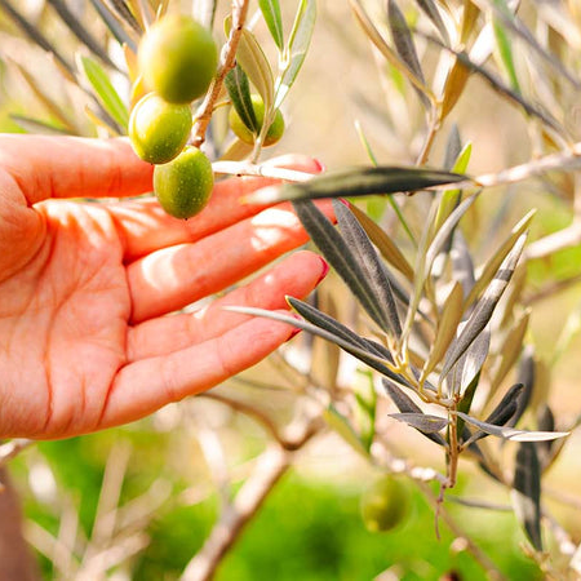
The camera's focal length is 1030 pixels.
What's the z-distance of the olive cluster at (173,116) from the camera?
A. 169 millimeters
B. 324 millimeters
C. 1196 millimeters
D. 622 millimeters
B
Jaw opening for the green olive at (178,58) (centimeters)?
2.2 centimeters
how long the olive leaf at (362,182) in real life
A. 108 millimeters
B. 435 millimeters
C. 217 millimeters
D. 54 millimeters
D
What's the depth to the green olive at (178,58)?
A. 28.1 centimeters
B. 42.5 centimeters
A
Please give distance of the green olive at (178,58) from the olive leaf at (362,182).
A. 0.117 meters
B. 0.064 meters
B
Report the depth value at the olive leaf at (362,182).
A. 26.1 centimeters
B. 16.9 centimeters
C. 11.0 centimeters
A
